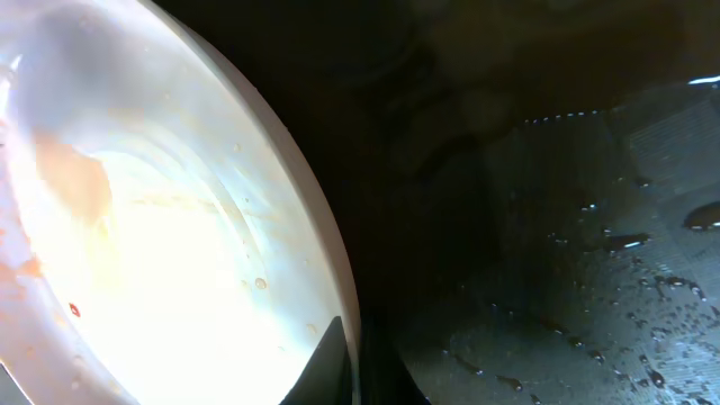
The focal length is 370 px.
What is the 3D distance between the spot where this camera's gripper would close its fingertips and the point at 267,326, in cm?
3.3

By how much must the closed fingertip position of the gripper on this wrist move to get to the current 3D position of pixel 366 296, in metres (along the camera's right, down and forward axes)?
(0.003, -0.009, 0.004)

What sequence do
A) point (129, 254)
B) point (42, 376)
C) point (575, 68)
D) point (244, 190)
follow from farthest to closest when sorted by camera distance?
point (42, 376) > point (129, 254) > point (244, 190) > point (575, 68)

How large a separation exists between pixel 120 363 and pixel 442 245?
0.151 meters

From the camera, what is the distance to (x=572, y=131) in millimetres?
68

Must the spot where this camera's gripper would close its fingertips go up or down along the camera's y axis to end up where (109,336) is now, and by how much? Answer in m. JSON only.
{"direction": "down", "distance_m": 0.023}

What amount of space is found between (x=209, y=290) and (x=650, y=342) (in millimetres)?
117

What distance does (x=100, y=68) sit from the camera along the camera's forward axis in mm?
109

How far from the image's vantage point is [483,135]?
0.247ft

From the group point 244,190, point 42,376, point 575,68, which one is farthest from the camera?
point 42,376

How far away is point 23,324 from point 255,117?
153 millimetres

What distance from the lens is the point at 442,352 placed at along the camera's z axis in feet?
0.304

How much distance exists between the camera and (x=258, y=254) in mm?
106

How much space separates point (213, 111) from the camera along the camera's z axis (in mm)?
97

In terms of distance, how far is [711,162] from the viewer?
0.060 metres

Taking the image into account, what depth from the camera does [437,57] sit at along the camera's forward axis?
7.6cm

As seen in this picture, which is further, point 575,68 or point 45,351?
point 45,351

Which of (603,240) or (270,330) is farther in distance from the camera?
(270,330)

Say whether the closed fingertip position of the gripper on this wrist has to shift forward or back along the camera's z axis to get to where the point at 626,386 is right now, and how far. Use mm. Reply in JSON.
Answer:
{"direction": "back", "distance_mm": 19}

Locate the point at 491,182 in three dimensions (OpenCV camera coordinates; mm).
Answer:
(28, -4, 77)

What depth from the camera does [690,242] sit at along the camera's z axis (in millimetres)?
64

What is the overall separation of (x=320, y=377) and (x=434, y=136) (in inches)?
2.10

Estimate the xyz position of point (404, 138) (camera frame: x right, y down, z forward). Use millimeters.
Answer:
(11, -14, 83)

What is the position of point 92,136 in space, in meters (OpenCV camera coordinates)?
(-0.090, -0.022, 0.123)

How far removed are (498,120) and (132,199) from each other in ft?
0.386

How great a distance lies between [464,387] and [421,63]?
7.9 cm

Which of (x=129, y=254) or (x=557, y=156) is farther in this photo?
(x=129, y=254)
